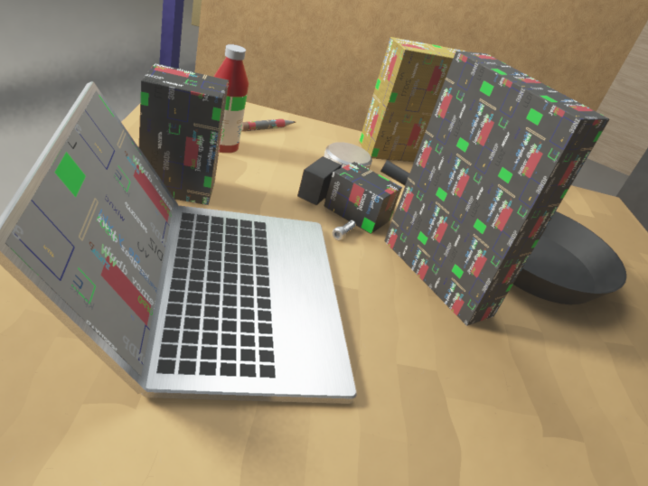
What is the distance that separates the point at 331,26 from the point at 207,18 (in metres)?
0.306

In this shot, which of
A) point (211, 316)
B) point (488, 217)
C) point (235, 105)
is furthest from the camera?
point (235, 105)

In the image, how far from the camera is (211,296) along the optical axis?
22.52 inches

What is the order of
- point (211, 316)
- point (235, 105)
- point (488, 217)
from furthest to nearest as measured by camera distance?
point (235, 105) → point (488, 217) → point (211, 316)

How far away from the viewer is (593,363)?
25.80 inches

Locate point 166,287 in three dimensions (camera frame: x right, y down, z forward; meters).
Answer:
(-0.172, 0.049, 0.569)

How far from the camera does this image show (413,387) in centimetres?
55.2

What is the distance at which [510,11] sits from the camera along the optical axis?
1.216 meters

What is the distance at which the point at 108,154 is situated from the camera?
557 mm

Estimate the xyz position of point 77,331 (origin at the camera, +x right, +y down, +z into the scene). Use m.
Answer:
(-0.193, 0.070, 0.409)

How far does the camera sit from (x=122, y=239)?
51.9 centimetres

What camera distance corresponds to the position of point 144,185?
2.016 ft

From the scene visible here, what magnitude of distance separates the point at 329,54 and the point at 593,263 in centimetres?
81.3

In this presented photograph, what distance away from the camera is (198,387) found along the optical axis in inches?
18.76

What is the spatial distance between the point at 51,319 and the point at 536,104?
1.758 ft

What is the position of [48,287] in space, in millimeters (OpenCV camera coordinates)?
(-205, 33, 388)

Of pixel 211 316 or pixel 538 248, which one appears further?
pixel 538 248

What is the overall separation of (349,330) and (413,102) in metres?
0.512

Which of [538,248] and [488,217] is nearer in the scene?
[488,217]

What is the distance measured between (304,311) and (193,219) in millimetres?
202

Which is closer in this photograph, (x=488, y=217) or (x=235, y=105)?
(x=488, y=217)

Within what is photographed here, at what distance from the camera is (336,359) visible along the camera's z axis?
54.4 centimetres

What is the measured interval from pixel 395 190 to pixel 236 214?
23.8cm
